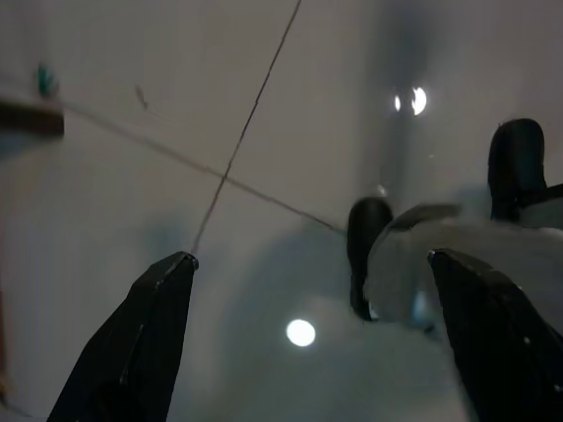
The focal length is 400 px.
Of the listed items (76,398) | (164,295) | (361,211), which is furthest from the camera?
(361,211)

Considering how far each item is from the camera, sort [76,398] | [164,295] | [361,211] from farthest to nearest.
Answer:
1. [361,211]
2. [164,295]
3. [76,398]

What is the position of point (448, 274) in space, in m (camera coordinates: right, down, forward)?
(0.044, 0.017, 0.107)

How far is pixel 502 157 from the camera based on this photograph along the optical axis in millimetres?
580

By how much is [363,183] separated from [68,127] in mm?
487

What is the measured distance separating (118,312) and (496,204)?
61.7cm

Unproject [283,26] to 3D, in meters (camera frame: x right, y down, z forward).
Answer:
(0.004, -0.282, 0.611)

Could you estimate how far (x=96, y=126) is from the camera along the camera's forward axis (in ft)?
2.14

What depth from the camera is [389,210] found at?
61.0cm

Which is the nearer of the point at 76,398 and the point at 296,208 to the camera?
the point at 76,398

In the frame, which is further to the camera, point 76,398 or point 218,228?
point 218,228

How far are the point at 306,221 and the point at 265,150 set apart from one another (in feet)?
0.43

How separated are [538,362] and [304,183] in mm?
559

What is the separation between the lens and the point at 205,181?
0.64 metres

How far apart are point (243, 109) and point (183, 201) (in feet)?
0.58

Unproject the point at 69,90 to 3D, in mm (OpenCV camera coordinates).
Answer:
(-346, -196, 645)

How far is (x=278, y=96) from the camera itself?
0.62m

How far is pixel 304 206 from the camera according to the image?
2.064 ft

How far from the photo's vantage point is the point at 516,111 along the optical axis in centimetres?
61.0

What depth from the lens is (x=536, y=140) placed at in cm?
57.1

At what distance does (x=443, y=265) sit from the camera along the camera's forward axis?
11.1cm

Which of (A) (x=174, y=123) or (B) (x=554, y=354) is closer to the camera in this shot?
(B) (x=554, y=354)

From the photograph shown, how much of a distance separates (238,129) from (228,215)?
139 millimetres
